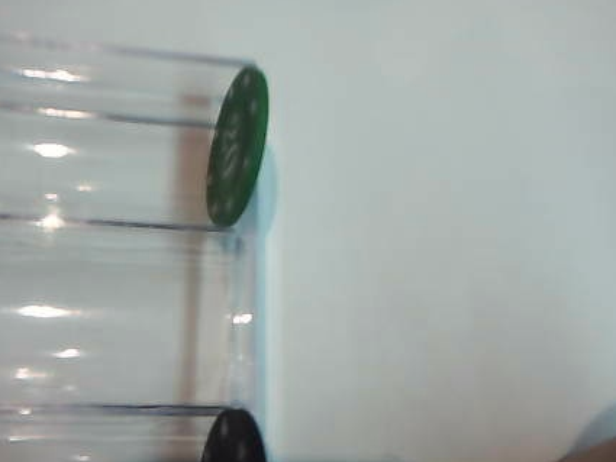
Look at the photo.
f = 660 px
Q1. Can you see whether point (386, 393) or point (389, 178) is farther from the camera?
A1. Point (389, 178) is the more distant one.

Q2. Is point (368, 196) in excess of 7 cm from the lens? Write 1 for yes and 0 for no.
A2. 1

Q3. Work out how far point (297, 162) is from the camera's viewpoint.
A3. Its depth is about 18 cm.

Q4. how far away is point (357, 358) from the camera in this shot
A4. Approximately 16 cm.

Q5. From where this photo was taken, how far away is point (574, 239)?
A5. Approximately 19 cm.

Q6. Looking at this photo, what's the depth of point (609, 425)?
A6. Close to 17 cm.

